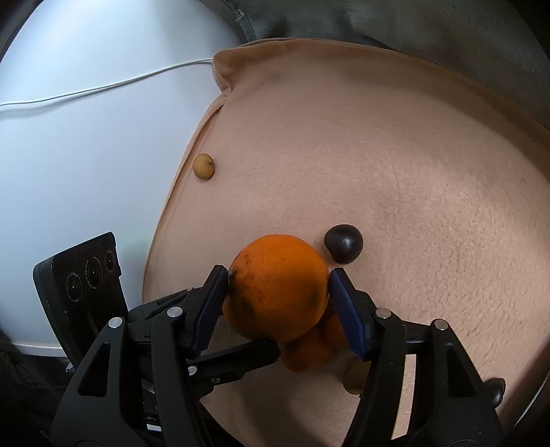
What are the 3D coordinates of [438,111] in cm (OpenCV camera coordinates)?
(11.0, -7.2, 9.9)

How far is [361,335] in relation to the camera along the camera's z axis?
0.065 meters

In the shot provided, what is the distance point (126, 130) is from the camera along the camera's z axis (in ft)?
0.565

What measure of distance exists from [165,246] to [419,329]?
0.287m

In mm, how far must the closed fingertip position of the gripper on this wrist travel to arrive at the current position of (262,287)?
26

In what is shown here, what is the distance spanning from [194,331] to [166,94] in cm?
23.2

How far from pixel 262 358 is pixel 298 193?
11.5cm

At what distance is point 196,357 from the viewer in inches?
2.39

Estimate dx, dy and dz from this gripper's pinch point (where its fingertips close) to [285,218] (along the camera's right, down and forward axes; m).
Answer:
(0.005, -0.036, 0.033)

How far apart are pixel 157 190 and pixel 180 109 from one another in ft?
0.349

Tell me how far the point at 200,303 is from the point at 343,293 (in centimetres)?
6.3

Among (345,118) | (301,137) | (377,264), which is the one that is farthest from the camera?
(301,137)

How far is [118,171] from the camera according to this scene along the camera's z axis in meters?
0.188

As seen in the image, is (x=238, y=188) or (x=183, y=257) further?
(x=183, y=257)

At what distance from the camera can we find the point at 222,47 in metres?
0.187

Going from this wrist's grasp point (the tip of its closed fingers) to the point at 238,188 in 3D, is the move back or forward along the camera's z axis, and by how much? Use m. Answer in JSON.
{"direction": "forward", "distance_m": 0.065}

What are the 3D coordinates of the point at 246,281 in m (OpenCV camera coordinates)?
(-0.016, 0.034, 0.108)

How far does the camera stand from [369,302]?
0.081 m

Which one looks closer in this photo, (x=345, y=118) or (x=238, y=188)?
(x=345, y=118)

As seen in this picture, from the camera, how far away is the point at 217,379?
84mm

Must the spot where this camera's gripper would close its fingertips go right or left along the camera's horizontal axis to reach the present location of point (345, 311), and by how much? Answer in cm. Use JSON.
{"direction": "right", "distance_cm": 2.9}

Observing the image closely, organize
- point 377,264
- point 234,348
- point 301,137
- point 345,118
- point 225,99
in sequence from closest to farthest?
point 234,348 → point 377,264 → point 345,118 → point 301,137 → point 225,99

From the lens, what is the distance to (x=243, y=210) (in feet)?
0.614

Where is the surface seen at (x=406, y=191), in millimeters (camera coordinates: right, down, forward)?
(80, -16, 113)

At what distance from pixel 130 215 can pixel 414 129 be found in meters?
0.309

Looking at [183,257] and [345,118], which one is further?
[183,257]

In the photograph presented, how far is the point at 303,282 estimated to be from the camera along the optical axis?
10.5cm
